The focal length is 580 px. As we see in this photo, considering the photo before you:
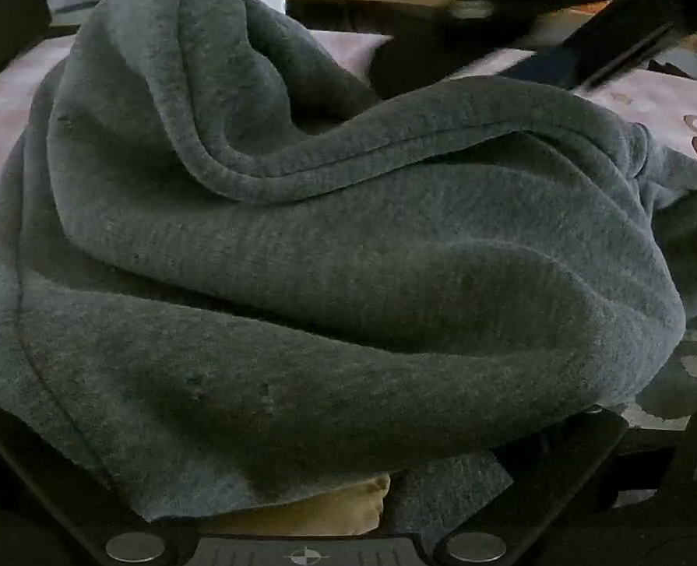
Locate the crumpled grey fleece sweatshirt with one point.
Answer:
(308, 259)

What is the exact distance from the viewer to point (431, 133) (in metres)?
0.11

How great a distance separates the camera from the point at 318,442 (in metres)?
0.09

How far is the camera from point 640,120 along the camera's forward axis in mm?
372

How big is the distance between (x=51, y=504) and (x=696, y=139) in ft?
1.44

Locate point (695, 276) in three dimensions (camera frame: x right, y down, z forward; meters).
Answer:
(0.115, 0.000, 0.169)

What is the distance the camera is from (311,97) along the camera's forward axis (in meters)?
0.12

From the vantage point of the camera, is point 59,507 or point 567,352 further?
point 567,352

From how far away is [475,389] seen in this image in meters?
0.09

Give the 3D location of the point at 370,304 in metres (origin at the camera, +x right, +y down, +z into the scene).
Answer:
(0.004, 0.003, 0.095)

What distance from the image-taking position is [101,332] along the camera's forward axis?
0.281 feet

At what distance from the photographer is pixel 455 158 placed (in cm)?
10.9

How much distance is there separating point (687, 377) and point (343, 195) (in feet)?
0.44

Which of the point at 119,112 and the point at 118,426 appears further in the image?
the point at 119,112

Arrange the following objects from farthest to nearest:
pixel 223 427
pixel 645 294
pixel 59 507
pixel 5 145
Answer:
1. pixel 5 145
2. pixel 645 294
3. pixel 223 427
4. pixel 59 507

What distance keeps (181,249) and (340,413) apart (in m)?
0.04

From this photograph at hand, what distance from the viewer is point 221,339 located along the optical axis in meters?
0.09
